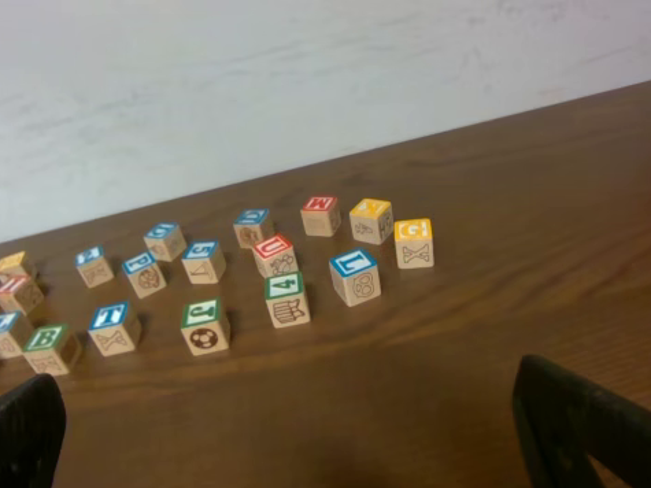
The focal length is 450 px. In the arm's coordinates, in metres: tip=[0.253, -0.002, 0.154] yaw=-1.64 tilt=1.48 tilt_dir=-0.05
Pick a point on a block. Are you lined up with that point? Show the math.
Block: pixel (352, 266)
Where the gripper would land, going straight down: below the picture
Offset right in the picture ~ 0.030 m
Offset up in the picture ~ 0.232 m
Picture right, in the arm's axes = (cos(yaw), sin(yaw)) = (cos(-1.64), sin(-1.64)) = (-0.069, -0.998)
Picture up, in the arm's axes = (-sin(yaw), cos(yaw)) = (0.998, -0.069)
Move = offset right * picture right + offset up * picture up = 0.030 * (-0.069, -0.998) + 0.232 * (0.998, -0.069) = (0.229, -0.046) m
Target = tip + move = (0.253, -0.002) + (0.229, -0.046) = (0.482, -0.048) m
Distance to move = sqrt(0.229**2 + (-0.046)**2) = 0.234 m
Lined up (within 0.02 m)? 0.234 >= 0.02, so no
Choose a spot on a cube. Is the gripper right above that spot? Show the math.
Cube: pixel (206, 324)
Where the gripper would land, going straight down: below the picture
Offset right in the picture ~ -0.087 m
Offset up in the picture ~ 0.196 m
Picture right, in the arm's axes = (cos(yaw), sin(yaw)) = (cos(-1.64), sin(-1.64)) = (-0.069, -0.998)
Picture up, in the arm's axes = (-sin(yaw), cos(yaw)) = (0.998, -0.069)
Move = offset right * picture right + offset up * picture up = -0.087 * (-0.069, -0.998) + 0.196 * (0.998, -0.069) = (0.202, 0.073) m
Target = tip + move = (0.253, -0.002) + (0.202, 0.073) = (0.455, 0.071) m
Distance to move = sqrt(0.202**2 + 0.073**2) = 0.215 m
Lined up (within 0.02 m)? 0.215 >= 0.02, so no
